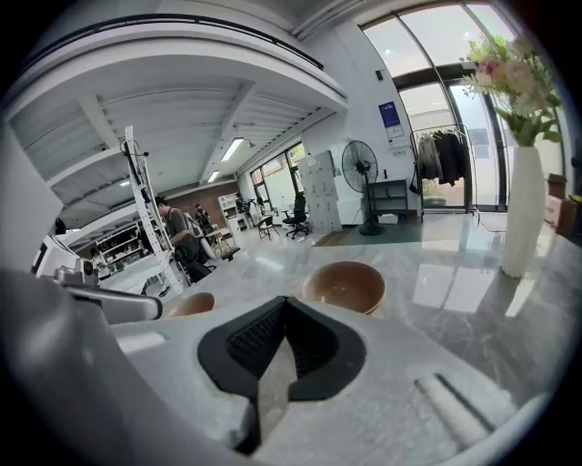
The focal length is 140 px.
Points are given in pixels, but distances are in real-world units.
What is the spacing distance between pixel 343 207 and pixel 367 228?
2.327ft

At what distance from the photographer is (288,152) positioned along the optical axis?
4.085 m

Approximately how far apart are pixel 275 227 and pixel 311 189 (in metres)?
2.258

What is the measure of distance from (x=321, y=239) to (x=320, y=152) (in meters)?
2.091

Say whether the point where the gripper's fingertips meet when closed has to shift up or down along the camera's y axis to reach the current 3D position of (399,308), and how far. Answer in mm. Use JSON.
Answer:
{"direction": "down", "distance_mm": 67}

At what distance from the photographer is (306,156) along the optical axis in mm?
3315

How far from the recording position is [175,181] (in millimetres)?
4110

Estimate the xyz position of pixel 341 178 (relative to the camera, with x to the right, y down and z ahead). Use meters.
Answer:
(1.049, -0.995, 2.491)

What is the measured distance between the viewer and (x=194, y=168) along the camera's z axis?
3.807 metres

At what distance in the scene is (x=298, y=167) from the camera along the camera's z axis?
3.163 m

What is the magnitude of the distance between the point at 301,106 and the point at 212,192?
167.91 inches

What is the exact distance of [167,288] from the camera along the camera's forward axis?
1.142 meters

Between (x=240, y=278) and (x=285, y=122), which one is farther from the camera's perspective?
(x=285, y=122)

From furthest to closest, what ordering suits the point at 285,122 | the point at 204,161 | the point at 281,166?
1. the point at 281,166
2. the point at 204,161
3. the point at 285,122

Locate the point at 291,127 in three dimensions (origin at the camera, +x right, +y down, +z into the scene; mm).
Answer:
(105, -2748, 3214)

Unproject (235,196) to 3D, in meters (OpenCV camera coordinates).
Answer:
(-2.088, -1.344, 5.204)

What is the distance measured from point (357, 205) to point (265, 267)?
8.129 ft

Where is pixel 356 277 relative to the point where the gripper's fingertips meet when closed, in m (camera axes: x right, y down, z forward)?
(0.126, 0.029, 0.112)

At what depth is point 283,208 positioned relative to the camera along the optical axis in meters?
4.447

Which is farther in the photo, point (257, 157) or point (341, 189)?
point (257, 157)

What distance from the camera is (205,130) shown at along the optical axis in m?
2.155

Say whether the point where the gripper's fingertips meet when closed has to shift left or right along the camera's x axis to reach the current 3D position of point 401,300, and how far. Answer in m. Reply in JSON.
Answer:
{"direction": "right", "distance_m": 0.189}

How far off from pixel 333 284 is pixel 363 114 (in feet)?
10.633

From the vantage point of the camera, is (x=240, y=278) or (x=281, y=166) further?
(x=281, y=166)

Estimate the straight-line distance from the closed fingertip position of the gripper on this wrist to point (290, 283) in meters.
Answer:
0.208

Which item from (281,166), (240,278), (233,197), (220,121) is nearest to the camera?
(240,278)

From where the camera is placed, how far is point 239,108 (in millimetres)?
1642
